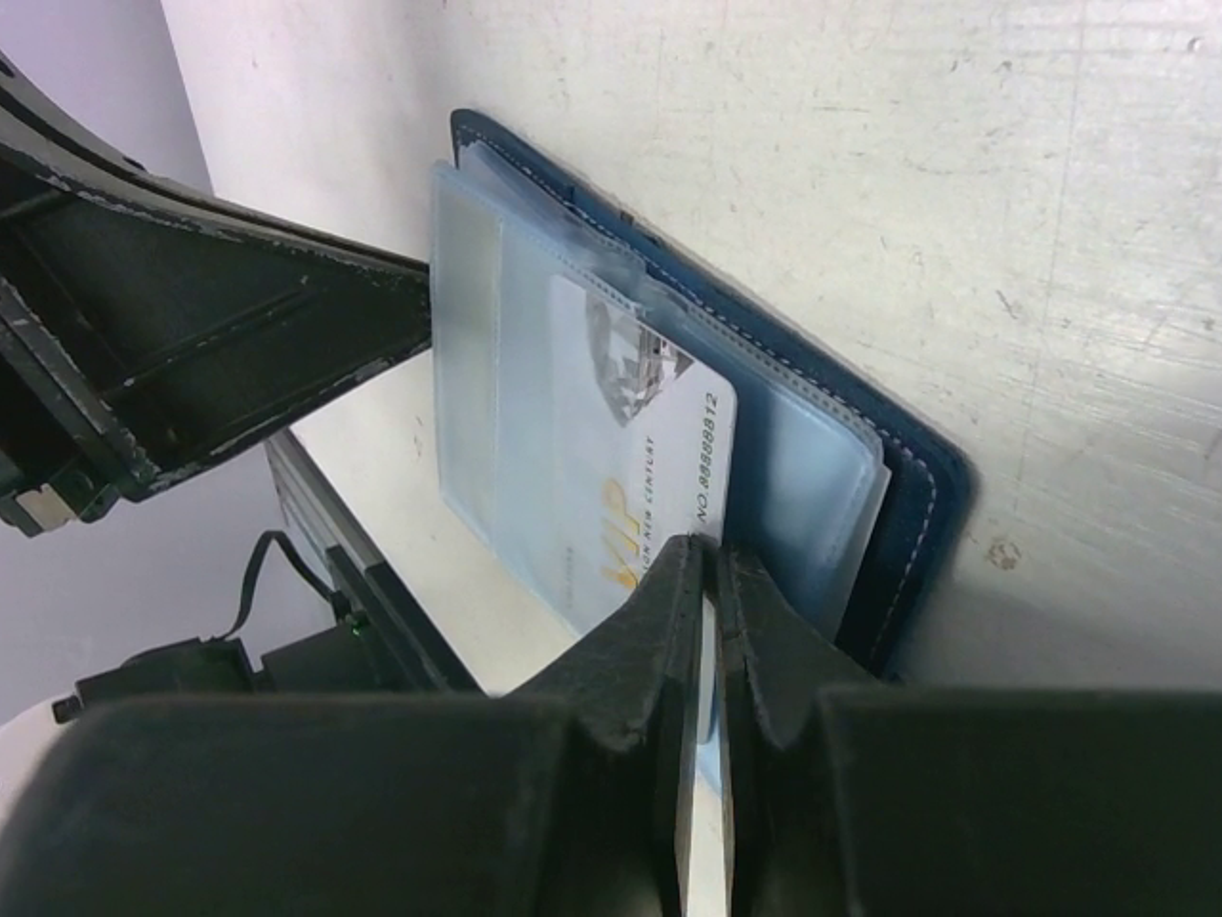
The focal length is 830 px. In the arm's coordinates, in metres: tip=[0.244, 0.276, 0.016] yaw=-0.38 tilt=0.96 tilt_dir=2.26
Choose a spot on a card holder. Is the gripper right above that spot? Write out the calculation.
Card holder: pixel (925, 486)
Where the gripper would land: (755, 537)
Gap right in the picture ≈ 0.038 m
Gap up in the picture ≈ 0.028 m
Picture right, in the arm's axes = (cos(yaw), sin(yaw)) = (cos(-0.38), sin(-0.38)) = (0.929, -0.371)
Picture up, in the arm's axes = (-sin(yaw), cos(yaw)) = (0.371, 0.929)
Move = gap right × picture right + gap up × picture up = 0.038 × (0.929, -0.371) + 0.028 × (0.371, 0.929) = (0.046, 0.012) m
Target = tip + move = (0.244, 0.276) + (0.046, 0.012) = (0.290, 0.288) m
Length of the move = √(0.046² + 0.012²) = 0.048 m
Lined up (within 0.02 m)? 0.048 ≥ 0.02, so no
